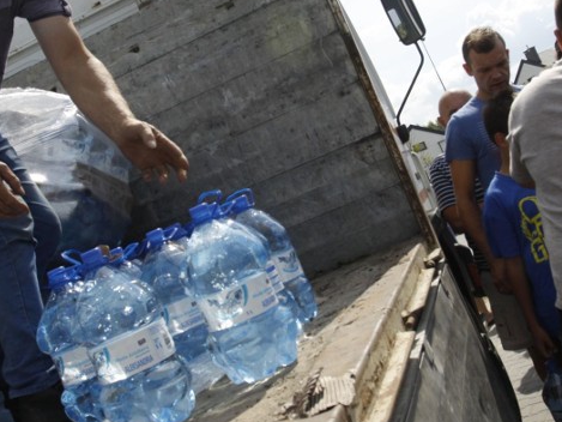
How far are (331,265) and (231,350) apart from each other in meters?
1.07

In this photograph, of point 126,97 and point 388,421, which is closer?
point 388,421

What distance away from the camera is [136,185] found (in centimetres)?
360

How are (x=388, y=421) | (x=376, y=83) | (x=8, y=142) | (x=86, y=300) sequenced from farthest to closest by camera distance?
(x=376, y=83) > (x=8, y=142) > (x=86, y=300) > (x=388, y=421)

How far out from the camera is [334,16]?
3143 mm

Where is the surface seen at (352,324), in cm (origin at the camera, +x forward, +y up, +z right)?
(206, -30, 19)

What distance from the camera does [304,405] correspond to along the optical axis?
1466mm

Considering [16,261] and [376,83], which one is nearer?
[16,261]

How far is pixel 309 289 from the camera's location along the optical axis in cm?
279

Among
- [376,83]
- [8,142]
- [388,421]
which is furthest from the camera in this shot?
[376,83]

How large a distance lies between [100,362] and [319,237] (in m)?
1.43

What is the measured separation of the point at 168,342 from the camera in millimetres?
2084

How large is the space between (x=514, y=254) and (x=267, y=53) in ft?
4.42

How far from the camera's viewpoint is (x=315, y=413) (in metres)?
1.42

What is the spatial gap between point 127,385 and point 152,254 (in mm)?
517

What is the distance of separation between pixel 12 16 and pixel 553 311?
8.01 feet

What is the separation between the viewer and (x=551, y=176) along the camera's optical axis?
2468 millimetres

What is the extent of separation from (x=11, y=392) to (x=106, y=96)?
0.99m

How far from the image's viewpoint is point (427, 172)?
5.33 meters

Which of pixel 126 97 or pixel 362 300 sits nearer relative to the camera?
pixel 362 300

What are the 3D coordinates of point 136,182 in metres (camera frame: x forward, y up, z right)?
(3.59, 0.13, -0.67)

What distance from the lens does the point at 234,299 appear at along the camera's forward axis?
2.12 metres

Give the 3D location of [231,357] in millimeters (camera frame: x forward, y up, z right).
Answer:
(2331, -434, -145)
